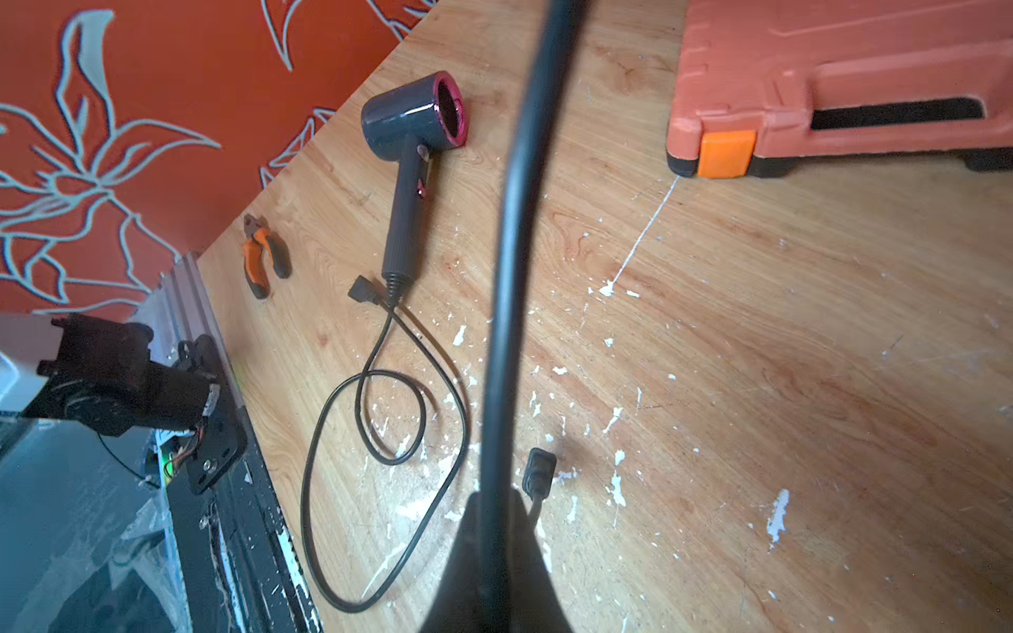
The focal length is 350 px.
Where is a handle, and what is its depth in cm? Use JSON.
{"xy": [413, 174], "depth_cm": 39.9}
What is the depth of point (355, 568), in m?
0.291
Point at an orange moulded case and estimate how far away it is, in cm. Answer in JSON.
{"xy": [803, 77], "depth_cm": 24.8}
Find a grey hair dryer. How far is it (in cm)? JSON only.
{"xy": [413, 120], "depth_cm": 40.2}
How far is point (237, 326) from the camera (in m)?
0.479
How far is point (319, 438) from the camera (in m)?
0.355
